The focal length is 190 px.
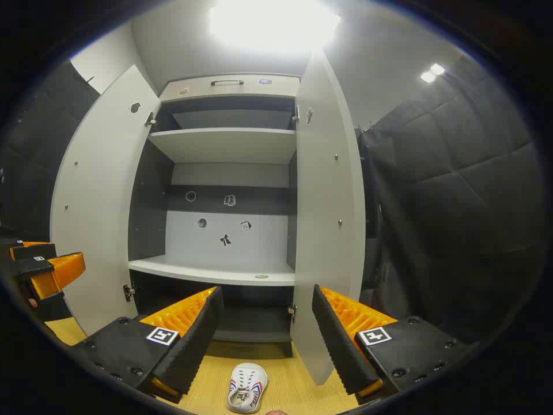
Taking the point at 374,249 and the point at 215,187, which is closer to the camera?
the point at 215,187

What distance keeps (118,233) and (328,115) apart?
0.551 metres

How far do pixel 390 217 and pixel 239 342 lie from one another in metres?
0.999

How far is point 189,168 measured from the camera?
67.9 cm

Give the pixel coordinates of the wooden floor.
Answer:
(296,386)

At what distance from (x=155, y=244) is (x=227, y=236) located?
0.277 m

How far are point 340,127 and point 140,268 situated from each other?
0.561 meters

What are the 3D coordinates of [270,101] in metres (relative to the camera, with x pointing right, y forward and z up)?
(-0.017, 0.528, 0.407)

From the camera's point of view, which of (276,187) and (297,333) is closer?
(297,333)

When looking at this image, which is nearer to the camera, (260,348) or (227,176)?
(260,348)

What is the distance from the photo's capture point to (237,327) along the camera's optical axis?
1.432 ft

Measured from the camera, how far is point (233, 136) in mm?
511

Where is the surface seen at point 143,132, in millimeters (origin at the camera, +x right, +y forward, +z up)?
(-395, 399, 261)

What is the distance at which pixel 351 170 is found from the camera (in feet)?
0.618

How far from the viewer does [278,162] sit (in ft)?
2.328

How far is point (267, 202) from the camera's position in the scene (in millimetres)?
696

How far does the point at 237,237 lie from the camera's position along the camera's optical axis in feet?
2.170

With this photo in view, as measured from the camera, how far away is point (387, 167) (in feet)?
3.020
